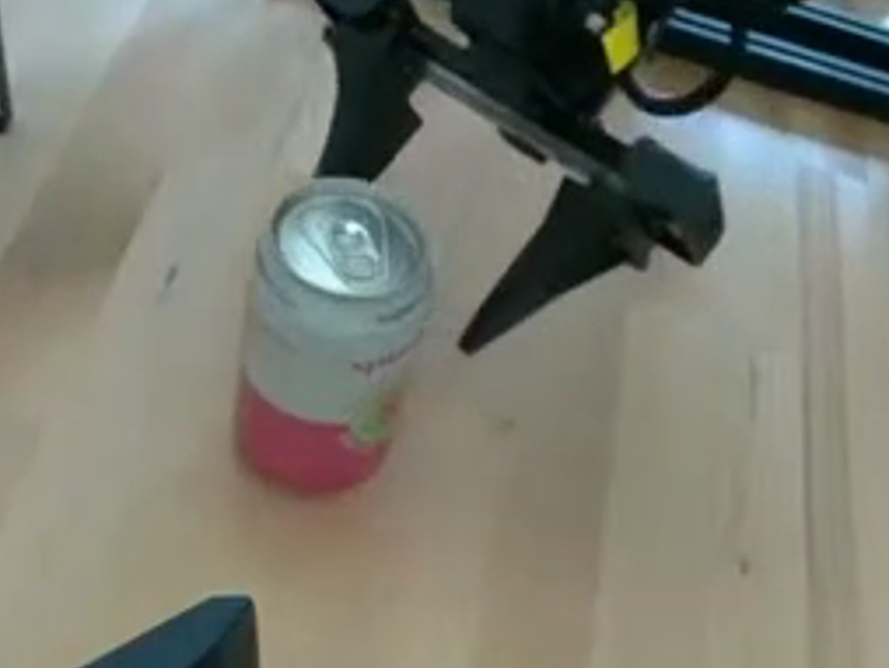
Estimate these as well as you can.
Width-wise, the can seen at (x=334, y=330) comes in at 6.2 cm.
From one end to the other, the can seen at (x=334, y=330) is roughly 12.4 cm.
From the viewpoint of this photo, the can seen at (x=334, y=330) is 38.6 cm away.
